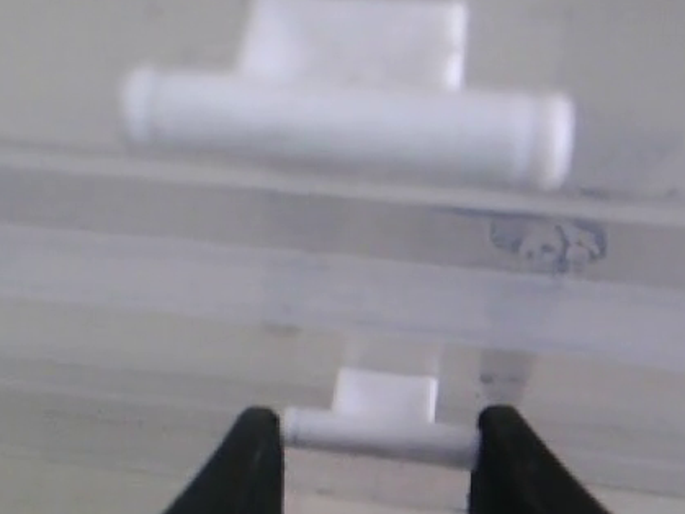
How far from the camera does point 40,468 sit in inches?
6.30

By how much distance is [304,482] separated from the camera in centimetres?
9.4

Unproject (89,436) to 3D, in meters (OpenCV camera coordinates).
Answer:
(-0.050, 0.035, 0.162)

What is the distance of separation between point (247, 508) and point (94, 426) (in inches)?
3.52

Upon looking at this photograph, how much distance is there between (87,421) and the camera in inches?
6.45

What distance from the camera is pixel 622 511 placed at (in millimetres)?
143

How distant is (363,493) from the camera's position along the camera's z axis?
0.150 m

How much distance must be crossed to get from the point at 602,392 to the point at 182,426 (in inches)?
3.18

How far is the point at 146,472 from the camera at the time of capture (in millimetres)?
157

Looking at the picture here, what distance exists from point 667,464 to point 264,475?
0.287 ft

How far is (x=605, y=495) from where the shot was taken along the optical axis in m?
0.145

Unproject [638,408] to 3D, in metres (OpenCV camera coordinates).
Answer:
(0.053, 0.027, 0.143)

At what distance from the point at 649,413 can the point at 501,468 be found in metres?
0.063

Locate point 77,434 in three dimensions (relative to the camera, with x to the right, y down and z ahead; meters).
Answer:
(-0.052, 0.035, 0.163)

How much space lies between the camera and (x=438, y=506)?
0.093 metres

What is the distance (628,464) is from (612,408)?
0.46 inches

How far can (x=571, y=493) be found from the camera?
0.084 meters
